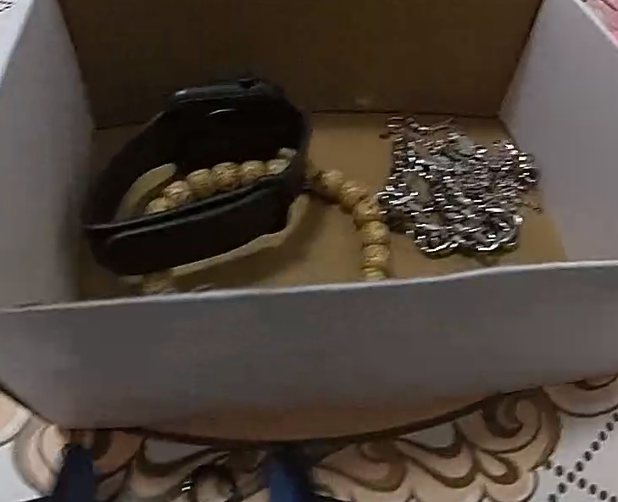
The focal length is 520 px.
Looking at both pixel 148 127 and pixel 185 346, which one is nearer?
pixel 185 346

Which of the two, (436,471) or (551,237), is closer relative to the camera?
(436,471)

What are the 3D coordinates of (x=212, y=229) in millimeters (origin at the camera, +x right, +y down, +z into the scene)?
(-25, -6, 137)

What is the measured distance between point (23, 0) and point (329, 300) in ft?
0.379

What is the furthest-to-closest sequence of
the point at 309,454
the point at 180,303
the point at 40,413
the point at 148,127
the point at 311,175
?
the point at 311,175
the point at 148,127
the point at 309,454
the point at 40,413
the point at 180,303

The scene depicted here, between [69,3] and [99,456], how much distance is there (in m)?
0.136

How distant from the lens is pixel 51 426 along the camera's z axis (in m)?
0.121

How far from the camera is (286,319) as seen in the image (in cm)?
7.8

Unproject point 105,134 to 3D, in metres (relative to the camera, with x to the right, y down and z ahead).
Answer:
(-0.072, -0.044, 0.176)

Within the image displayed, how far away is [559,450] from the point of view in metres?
0.136

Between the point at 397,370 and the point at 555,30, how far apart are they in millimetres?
140

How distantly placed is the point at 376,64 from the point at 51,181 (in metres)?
0.120

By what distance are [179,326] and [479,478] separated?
10.0 cm

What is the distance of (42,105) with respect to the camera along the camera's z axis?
0.392 ft

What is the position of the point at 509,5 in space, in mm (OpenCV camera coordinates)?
(78, -90, 167)

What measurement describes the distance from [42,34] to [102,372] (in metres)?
0.097

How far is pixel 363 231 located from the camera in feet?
0.530

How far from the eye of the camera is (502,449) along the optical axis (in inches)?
5.28

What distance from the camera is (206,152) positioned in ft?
0.535

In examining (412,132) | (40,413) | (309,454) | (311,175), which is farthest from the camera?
(412,132)

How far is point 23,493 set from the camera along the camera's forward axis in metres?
0.109

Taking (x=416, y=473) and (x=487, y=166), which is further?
(x=487, y=166)

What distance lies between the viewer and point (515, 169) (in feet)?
0.626
